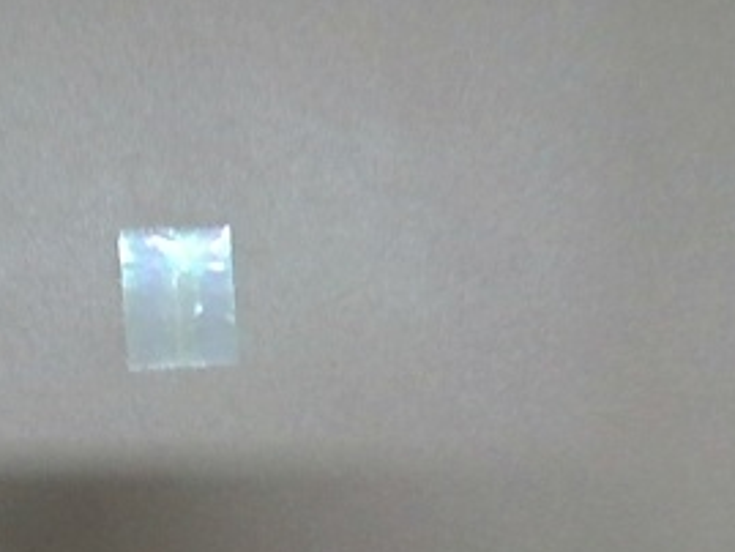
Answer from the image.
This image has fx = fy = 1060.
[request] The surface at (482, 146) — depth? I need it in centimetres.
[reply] About 24 centimetres.
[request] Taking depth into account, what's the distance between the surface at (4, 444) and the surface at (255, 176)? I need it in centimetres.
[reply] About 8 centimetres.
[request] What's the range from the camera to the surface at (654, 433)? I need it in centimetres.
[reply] About 25 centimetres.
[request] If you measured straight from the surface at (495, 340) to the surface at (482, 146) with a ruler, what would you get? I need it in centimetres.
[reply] About 4 centimetres.
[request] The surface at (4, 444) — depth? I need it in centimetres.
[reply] About 21 centimetres.
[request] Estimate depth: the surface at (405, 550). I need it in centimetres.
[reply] About 23 centimetres.
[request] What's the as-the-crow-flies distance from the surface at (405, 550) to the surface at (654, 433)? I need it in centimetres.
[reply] About 6 centimetres.
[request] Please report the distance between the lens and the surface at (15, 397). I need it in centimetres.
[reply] About 21 centimetres.
